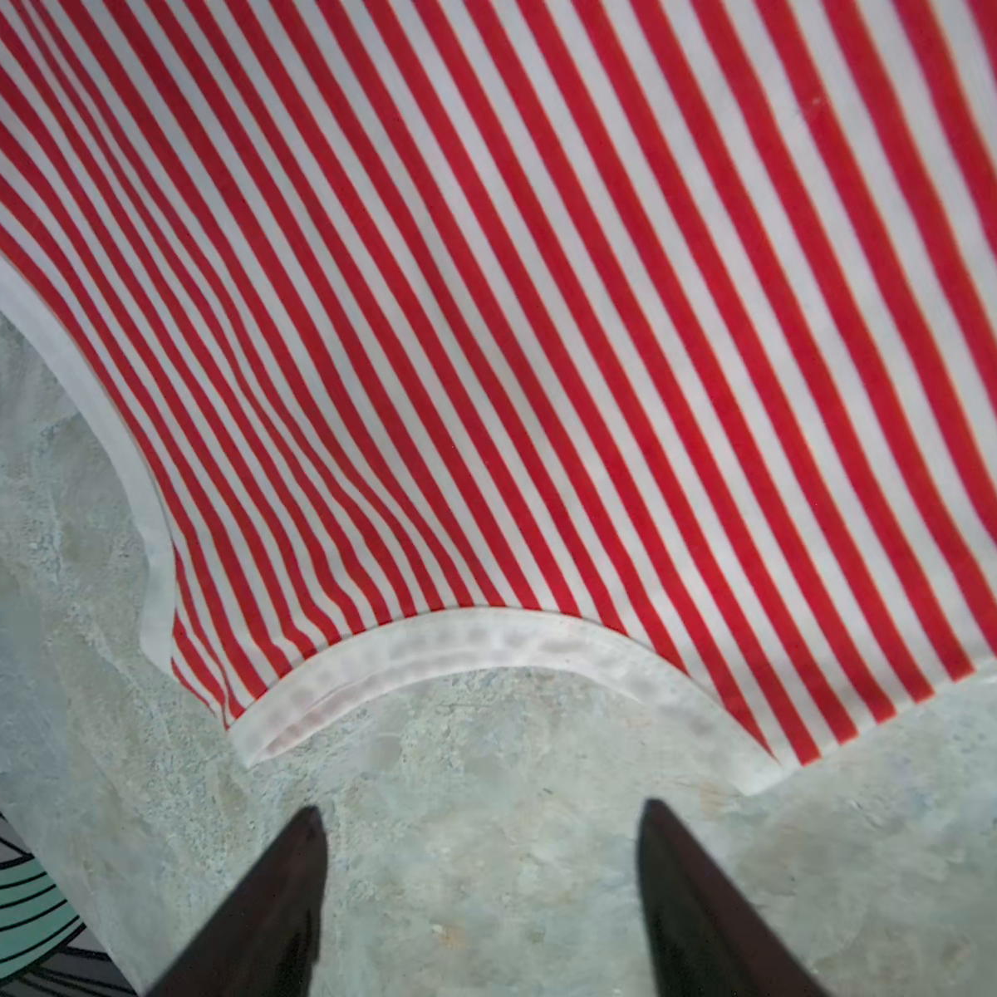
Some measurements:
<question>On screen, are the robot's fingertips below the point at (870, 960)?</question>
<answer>No.</answer>
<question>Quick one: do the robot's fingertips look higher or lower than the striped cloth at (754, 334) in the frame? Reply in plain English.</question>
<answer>The robot's fingertips are lower in the frame.</answer>
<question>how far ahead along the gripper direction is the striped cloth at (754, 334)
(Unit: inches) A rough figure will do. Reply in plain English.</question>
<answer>Projected onto the approach axis, the distance from the fingertips to the striped cloth at (754, 334) comes to 3 in.</answer>
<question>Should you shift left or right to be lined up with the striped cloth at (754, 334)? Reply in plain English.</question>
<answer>In this image, the striped cloth at (754, 334) sits on the gripper's right.</answer>
